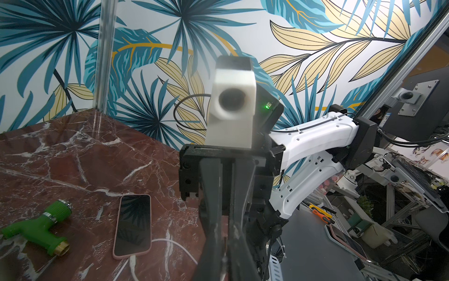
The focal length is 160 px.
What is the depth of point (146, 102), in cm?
70.7
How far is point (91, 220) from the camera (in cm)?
35.6
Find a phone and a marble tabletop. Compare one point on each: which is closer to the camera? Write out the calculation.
Phone: pixel (132, 226), depth ≈ 38.0 cm
Marble tabletop: pixel (73, 158), depth ≈ 45.5 cm
Comparison: 38.0 < 45.5
Closer to the camera: phone
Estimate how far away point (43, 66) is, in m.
0.473
